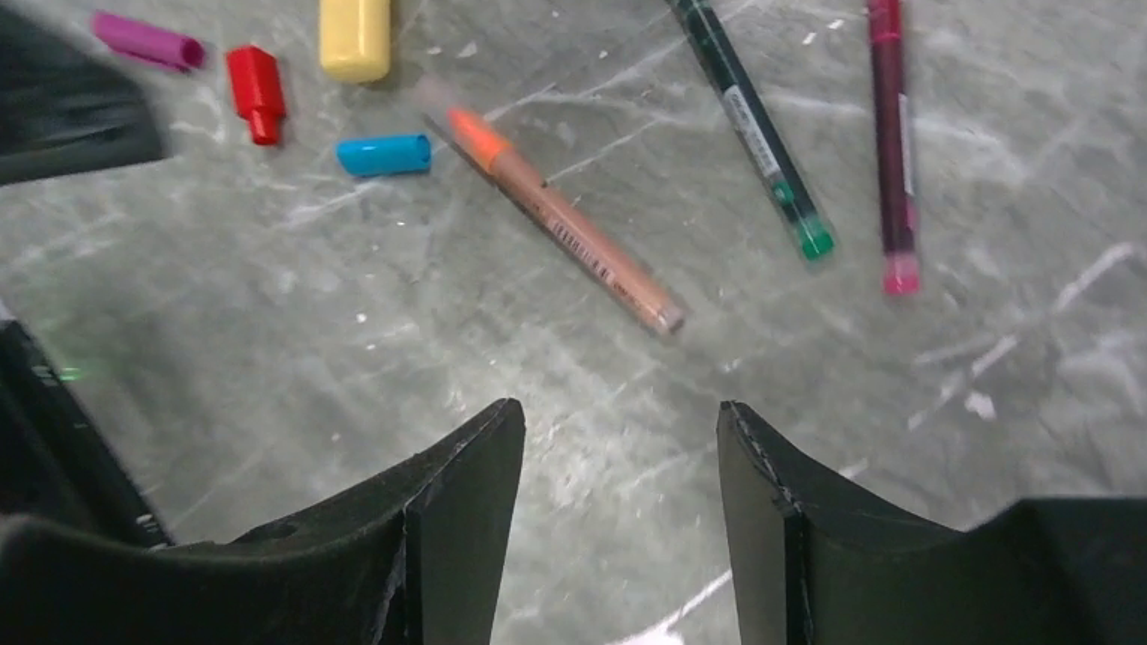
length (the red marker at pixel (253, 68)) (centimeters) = 3.6
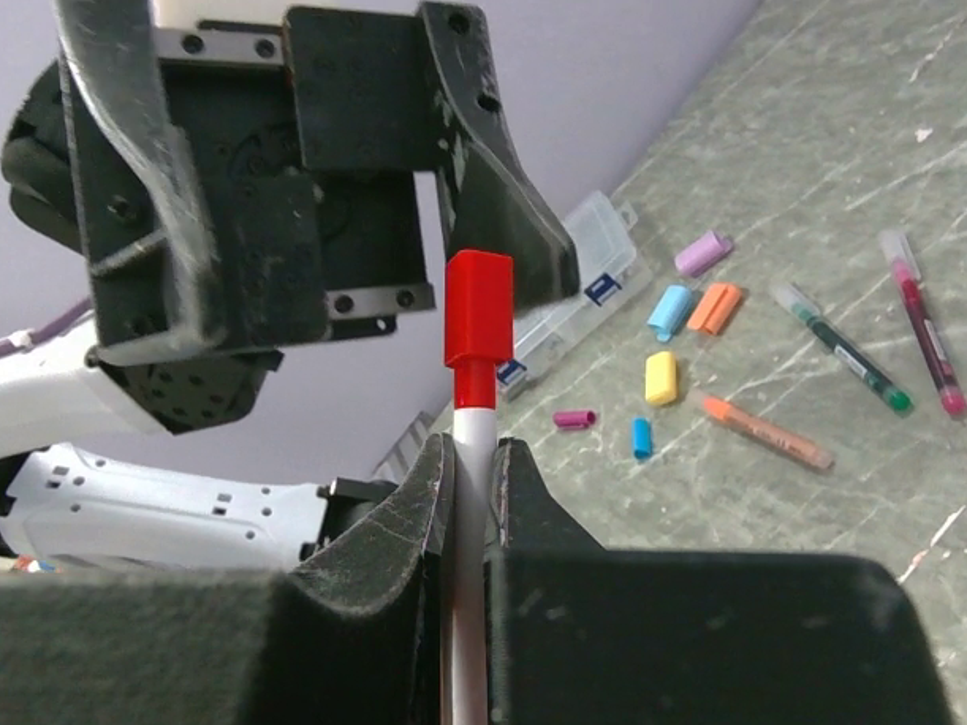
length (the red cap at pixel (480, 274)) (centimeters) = 3.3
